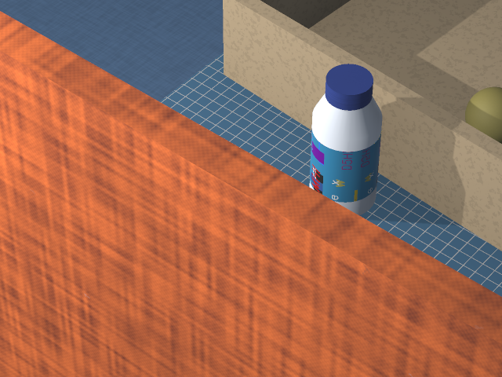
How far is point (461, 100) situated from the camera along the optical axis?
1143 millimetres

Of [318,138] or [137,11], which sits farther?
[137,11]

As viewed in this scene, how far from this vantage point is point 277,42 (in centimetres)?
109.9

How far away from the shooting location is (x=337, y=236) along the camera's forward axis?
2.106 ft

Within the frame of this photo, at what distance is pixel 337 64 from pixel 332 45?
18mm

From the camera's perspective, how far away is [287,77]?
111.2 centimetres

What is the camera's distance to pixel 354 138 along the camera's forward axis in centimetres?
101.4

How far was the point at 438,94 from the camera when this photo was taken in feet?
3.76

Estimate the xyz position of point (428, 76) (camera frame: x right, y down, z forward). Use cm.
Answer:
(12.9, -8.1, 116.1)

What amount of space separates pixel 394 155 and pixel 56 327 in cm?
31.6

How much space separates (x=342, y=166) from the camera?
40.55 inches

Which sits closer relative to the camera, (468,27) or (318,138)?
(318,138)

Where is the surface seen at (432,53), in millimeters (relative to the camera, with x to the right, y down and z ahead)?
(134, -100, 1180)

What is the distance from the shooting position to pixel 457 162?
1.03 metres

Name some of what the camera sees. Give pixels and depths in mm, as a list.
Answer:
- bottle (347,139): 1014 mm

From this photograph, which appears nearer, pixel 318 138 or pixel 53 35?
pixel 318 138

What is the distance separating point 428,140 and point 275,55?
0.14 metres

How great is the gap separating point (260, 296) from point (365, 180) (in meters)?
0.36
